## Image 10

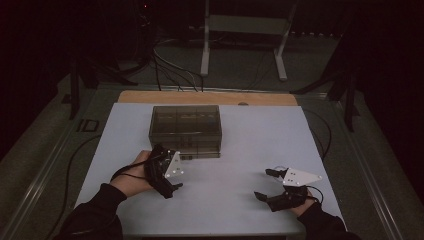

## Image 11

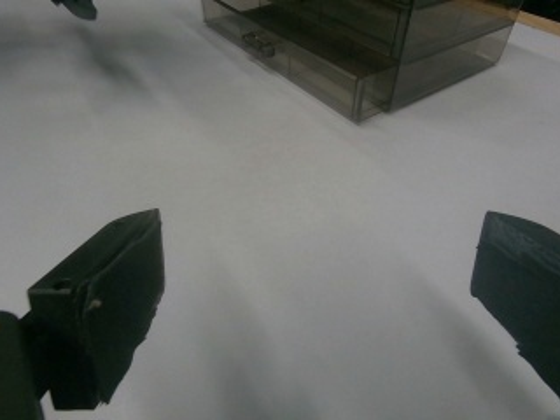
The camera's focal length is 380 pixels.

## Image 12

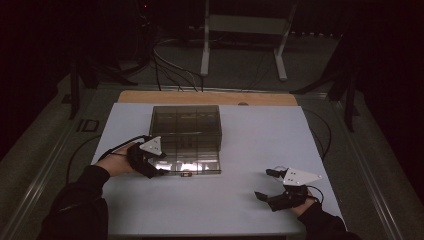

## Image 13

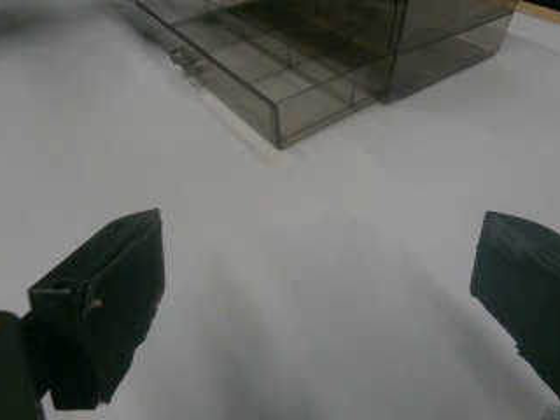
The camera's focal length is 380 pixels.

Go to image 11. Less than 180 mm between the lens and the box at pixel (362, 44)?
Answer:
no
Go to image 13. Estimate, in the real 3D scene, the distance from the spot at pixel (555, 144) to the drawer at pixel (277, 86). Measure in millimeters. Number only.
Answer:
186
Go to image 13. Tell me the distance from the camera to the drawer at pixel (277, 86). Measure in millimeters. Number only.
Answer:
285
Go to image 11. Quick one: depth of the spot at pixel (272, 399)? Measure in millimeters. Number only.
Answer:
138
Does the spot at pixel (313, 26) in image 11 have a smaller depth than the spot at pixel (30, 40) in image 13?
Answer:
yes
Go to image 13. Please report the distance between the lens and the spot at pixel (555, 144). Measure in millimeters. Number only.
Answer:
229
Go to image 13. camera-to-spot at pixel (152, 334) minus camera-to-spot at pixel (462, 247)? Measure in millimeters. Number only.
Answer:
-25
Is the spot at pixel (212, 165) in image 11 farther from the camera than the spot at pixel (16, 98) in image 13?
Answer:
no
